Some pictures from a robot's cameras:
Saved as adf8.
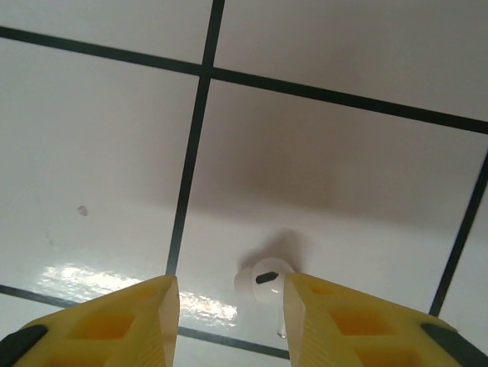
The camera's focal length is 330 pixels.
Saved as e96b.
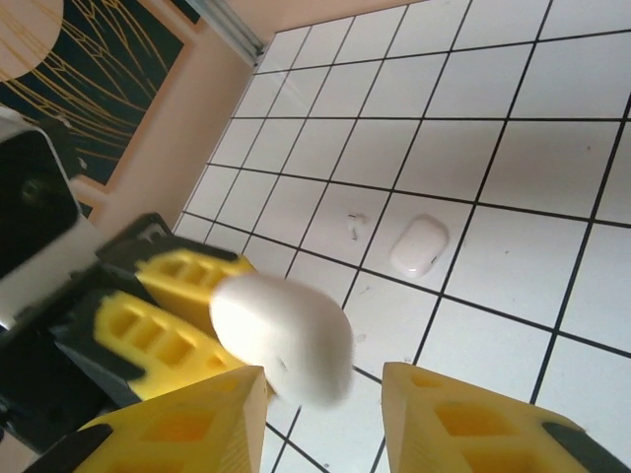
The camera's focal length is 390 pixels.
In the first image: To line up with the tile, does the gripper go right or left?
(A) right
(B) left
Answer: (B) left
